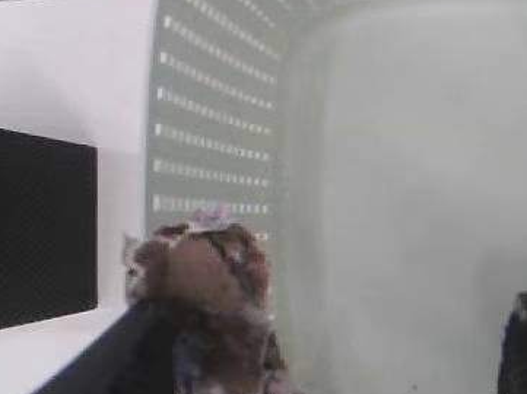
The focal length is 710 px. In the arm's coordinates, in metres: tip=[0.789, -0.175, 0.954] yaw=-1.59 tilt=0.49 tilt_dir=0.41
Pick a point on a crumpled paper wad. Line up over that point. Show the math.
Crumpled paper wad: pixel (222, 348)
Spot straight below the gripper: (413, 236)
Error right in the picture ≈ -0.017 m
Error up in the picture ≈ -0.004 m
Picture right, in the arm's axes = (cos(yaw), sin(yaw)) = (cos(-1.59), sin(-1.59)) = (-0.019, -1.000)
Picture up, in the arm's axes = (-sin(yaw), cos(yaw)) = (1.000, -0.019)
Move = error right × picture right + error up × picture up = -0.017 × (-0.019, -1.000) + (-0.004) × (1.000, -0.019) = (-0.004, 0.017) m
New position = tip + move = (0.789, -0.175) + (-0.004, 0.017) = (0.785, -0.158) m
Distance to move = √((-0.004)² + 0.017²) = 0.017 m
Already lined up (within 0.02 m)? 0.017 < 0.02, so yes
